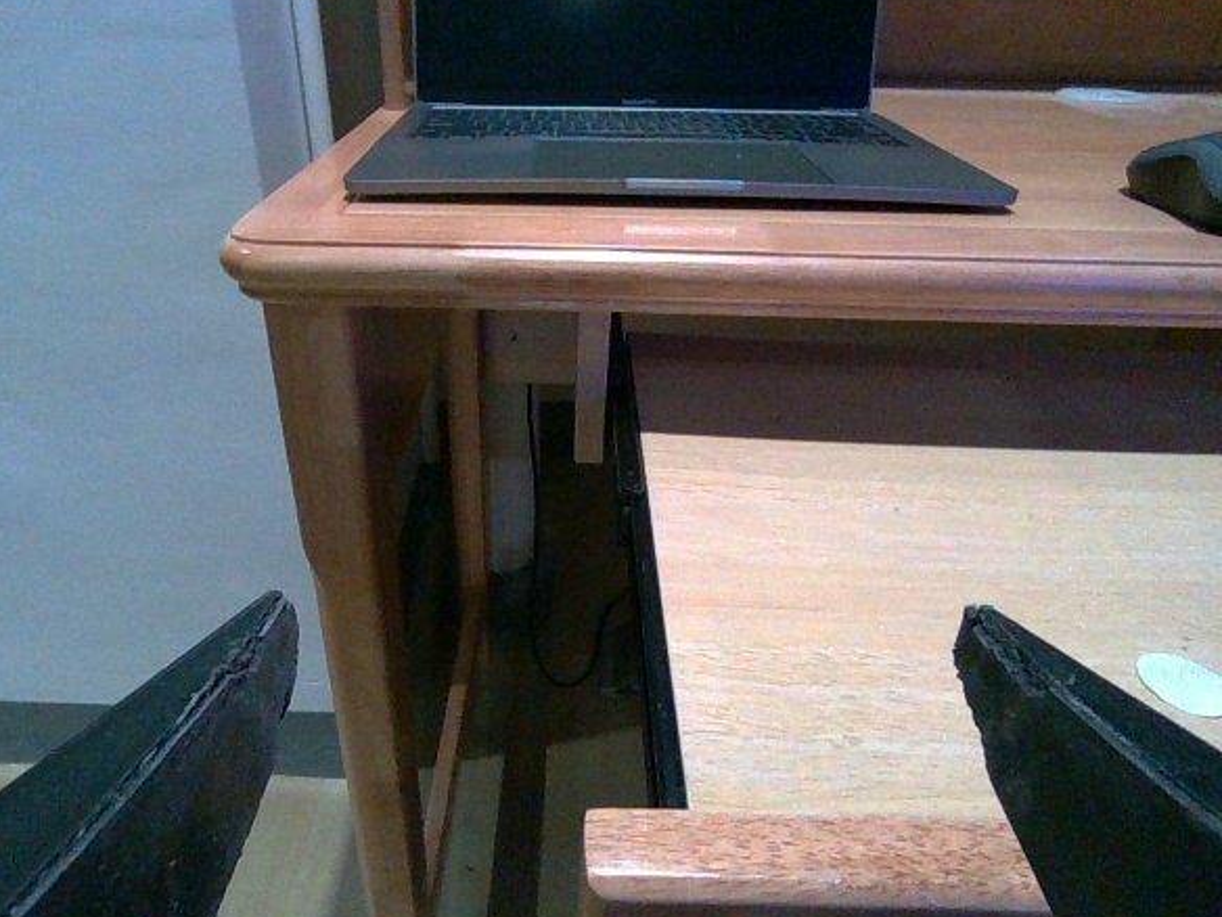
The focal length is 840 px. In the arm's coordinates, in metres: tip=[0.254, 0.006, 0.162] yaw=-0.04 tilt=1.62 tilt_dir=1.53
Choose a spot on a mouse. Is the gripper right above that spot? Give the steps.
Mouse: pixel (1181, 172)
Spot straight below the gripper: below the image
Gap right in the image ≈ 0.270 m
Gap up in the image ≈ 0.302 m
Image right, in the arm's axes = (cos(yaw), sin(yaw)) = (cos(-0.04), sin(-0.04)) = (0.999, -0.040)
Image up, in the arm's axes = (-sin(yaw), cos(yaw)) = (0.040, 0.999)
Move = gap right · image right + gap up · image up = 0.270 · (0.999, -0.040) + 0.302 · (0.040, 0.999) = (0.282, 0.291) m
New position = tip + move = (0.254, 0.006) + (0.282, 0.291) = (0.536, 0.297) m
Length of the move = √(0.282² + 0.291²) = 0.405 m
Lined up (within 0.02 m)? 0.405 ≥ 0.02, so no
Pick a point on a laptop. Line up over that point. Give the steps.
Laptop: pixel (647, 141)
Spot straight below the gripper: below the image
Gap right in the image ≈ 0.043 m
Gap up in the image ≈ 0.387 m
Image right, in the arm's axes = (cos(yaw), sin(yaw)) = (cos(-0.04), sin(-0.04)) = (0.999, -0.040)
Image up, in the arm's axes = (-sin(yaw), cos(yaw)) = (0.040, 0.999)
Move = gap right · image right + gap up · image up = 0.043 · (0.999, -0.040) + 0.387 · (0.040, 0.999) = (0.058, 0.385) m
New position = tip + move = (0.254, 0.006) + (0.058, 0.385) = (0.312, 0.391) m
Length of the move = √(0.058² + 0.385²) = 0.389 m
Already lined up (within 0.02 m)? 0.389 ≥ 0.02, so no
